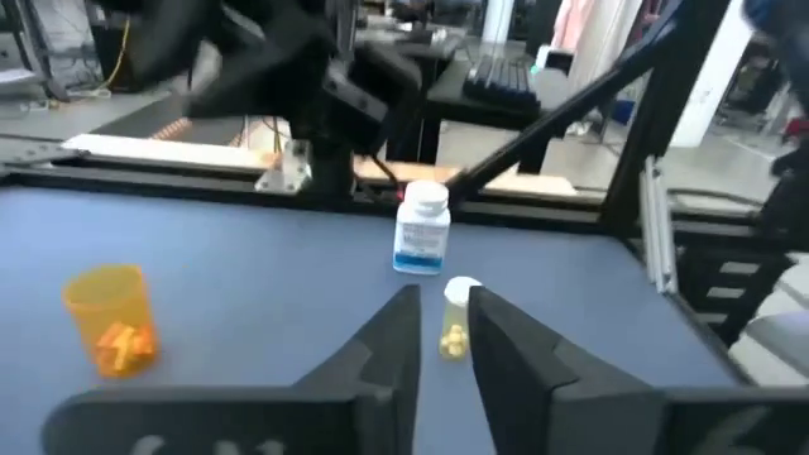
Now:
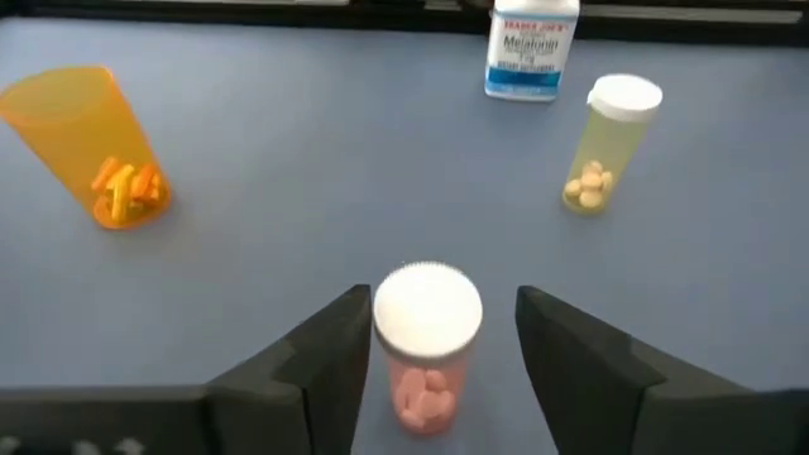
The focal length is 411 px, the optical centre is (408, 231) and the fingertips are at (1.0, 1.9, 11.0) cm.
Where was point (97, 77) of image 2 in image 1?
[131, 275]
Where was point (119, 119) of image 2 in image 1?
[135, 299]
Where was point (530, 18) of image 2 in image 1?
[419, 226]
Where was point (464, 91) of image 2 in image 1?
[378, 264]
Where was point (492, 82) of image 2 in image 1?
[397, 262]
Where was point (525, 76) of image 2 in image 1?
[419, 259]
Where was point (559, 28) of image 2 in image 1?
[438, 233]
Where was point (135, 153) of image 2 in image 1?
[140, 321]
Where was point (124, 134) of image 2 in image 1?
[136, 309]
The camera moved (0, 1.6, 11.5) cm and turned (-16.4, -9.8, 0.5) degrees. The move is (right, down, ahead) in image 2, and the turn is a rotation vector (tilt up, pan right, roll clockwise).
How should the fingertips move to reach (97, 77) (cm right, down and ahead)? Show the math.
Same point in image 1: (131, 275)
Lens distortion: small
Corrected for the turn = (131, 275) rotated by (16.4, 9.8, -0.5) degrees = (222, 159)
Parallax in x = 222 − 97 = 125 px
Pixels from centre = 222 − 408 = -186 px
Depth = (focal length × move right − pixels from centre × move ahead) / parallax = (411 × 0 − (-186) × 11.5) / 125 = (0 − (-2139)) / 125 = 2139 / 125 = 17.1 cm
Right of the camera ≈ -13.1 cm
Down from the camera ≈ -6.5 cm
Offset = (right, down, depth) − fingertips = (-13.1, -6.5, 17.1) − (1.0, 1.9, 11.0) = (-14.1, -8.4, 6.1) cm
Is that point where the fingertips would close? no
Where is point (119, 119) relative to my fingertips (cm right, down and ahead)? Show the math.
Same point in image 1: (135, 299)
Lens distortion: small
Corrected for the turn = (135, 299) rotated by (16.4, 9.8, -0.5) degrees = (228, 181)
Parallax in x = 228 − 119 = 109 px
Pixels from centre = 228 − 408 = -180 px
Depth = (focal length × move right − pixels from centre × move ahead) / parallax = (411 × 0 − (-180) × 11.5) / 109 = (0 − (-2070)) / 109 = 2070 / 109 = 19.0 cm
Right of the camera ≈ -13.5 cm
Down from the camera ≈ -5.3 cm
Offset = (right, down, depth) − fingertips = (-13.5, -5.3, 19.0) − (1.0, 1.9, 11.0) = (-14.5, -7.2, 8.0) cm
Is that point where the fingertips would close? no
